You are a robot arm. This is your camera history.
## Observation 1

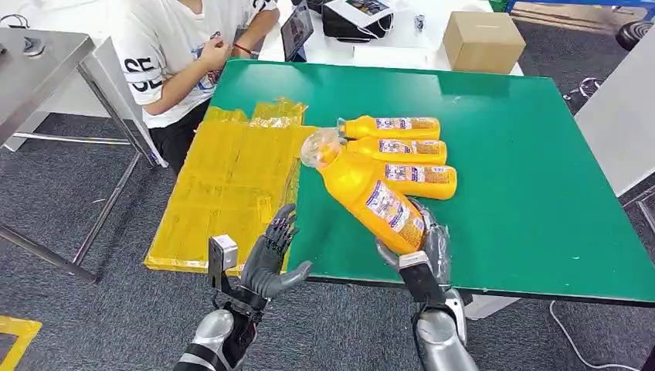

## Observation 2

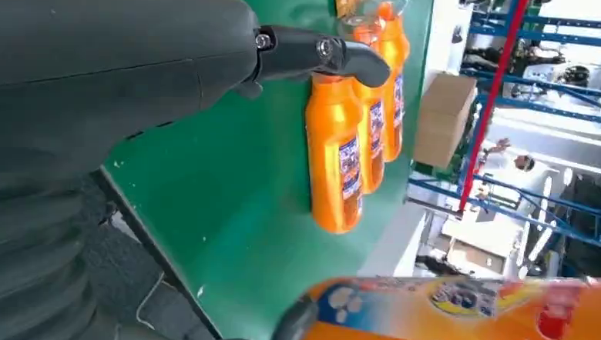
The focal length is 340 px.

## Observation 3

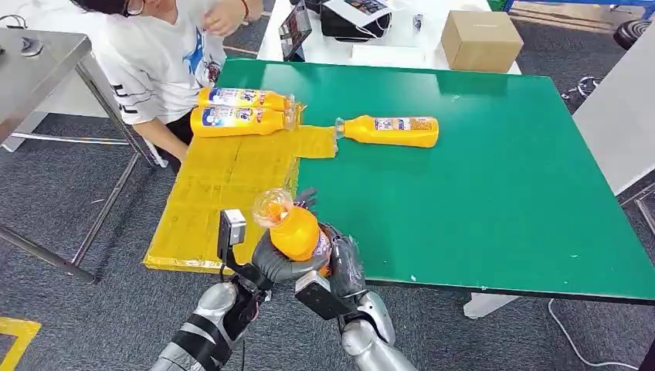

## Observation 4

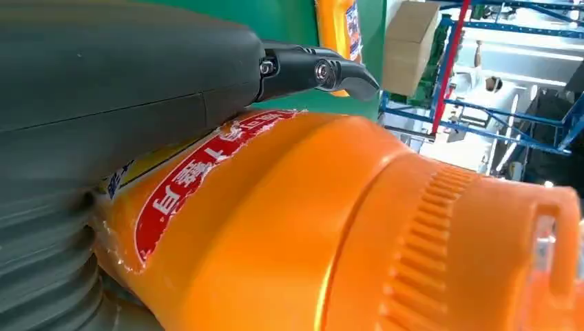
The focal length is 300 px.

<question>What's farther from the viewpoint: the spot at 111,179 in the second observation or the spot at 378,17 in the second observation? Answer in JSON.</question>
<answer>{"estimate": "spot at 378,17 in the second observation"}</answer>
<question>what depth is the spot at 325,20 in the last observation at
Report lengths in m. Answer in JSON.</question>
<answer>{"estimate_m": 0.426}</answer>
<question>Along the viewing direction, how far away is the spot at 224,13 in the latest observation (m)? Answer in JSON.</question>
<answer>{"estimate_m": 0.328}</answer>
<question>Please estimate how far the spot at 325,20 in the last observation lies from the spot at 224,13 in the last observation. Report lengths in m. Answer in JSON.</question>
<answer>{"estimate_m": 0.162}</answer>
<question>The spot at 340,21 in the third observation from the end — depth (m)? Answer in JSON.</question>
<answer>{"estimate_m": 0.451}</answer>
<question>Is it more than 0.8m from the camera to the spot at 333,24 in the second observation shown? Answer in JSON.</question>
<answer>{"estimate": false}</answer>
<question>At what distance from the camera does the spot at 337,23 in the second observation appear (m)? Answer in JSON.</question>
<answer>{"estimate_m": 0.449}</answer>
